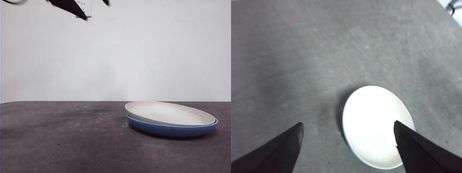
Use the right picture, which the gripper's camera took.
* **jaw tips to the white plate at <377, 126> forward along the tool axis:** 10.5in.
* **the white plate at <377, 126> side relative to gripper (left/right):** Right.
